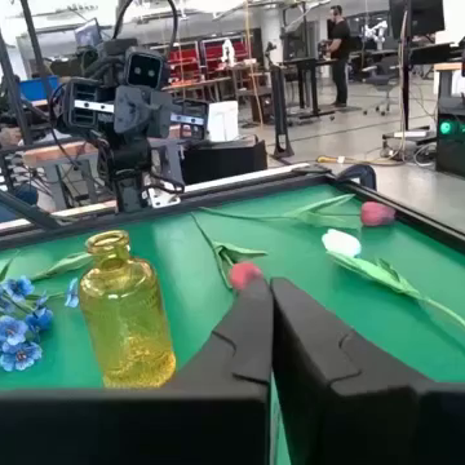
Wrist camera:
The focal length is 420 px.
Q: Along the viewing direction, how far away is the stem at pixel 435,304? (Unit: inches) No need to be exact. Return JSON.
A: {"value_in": 15}
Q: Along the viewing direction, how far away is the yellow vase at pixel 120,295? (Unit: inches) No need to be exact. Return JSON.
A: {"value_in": 10}
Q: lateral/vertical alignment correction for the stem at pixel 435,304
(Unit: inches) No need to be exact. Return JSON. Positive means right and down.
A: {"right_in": 7, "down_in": 5}
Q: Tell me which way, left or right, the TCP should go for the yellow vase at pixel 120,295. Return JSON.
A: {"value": "left"}
